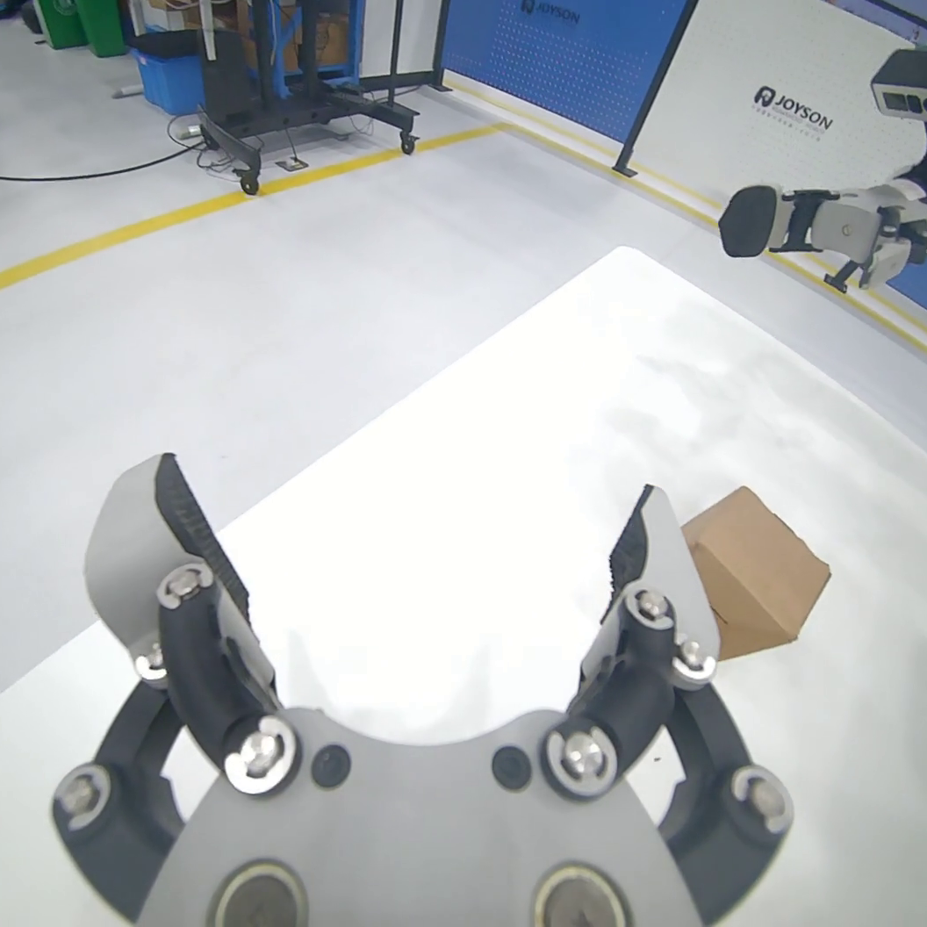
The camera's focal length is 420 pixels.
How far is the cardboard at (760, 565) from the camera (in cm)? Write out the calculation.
True span ≈ 10.5 cm
Endpoints: (738, 489), (783, 643)
Span in pixels = √((783 − 738)² + (643 − 489)²) = 160 px
Depth = focal length × true span ÷ span in pixels = 420 × 10.5 ÷ 160 = 27.6 cm
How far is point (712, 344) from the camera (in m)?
0.555
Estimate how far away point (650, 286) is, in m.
0.602
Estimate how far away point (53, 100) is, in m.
2.059
